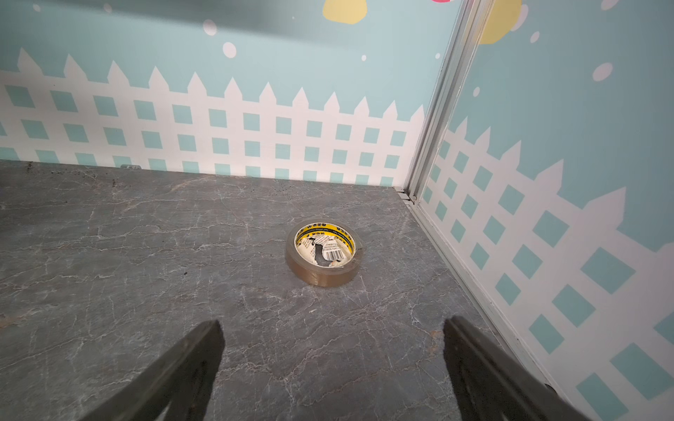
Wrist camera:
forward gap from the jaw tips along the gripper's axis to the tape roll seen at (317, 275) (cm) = 15
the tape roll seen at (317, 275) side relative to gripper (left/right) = left
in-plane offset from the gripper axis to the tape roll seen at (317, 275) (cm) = 2 to the left; 10 down
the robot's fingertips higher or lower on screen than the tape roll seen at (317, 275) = lower
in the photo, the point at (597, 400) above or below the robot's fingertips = below
